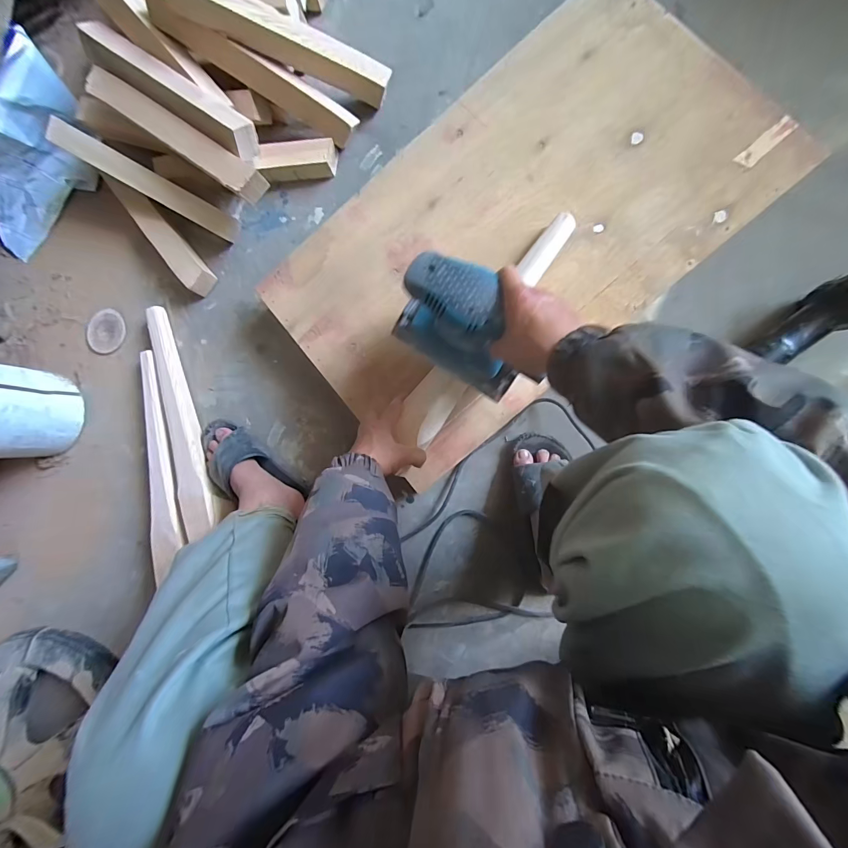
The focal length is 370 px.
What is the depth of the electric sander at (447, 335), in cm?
45.7
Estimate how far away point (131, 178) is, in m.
0.672
